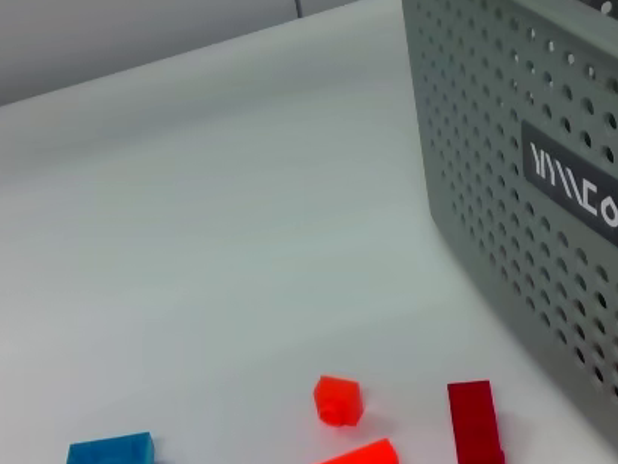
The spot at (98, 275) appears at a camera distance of 18.0 in.
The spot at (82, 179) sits 21.3 in from the camera.
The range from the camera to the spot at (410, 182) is 18.9 in.
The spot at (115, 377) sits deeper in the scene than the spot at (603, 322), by 4.3 in.
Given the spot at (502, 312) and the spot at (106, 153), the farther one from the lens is the spot at (106, 153).
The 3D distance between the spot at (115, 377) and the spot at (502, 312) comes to 6.5 in.
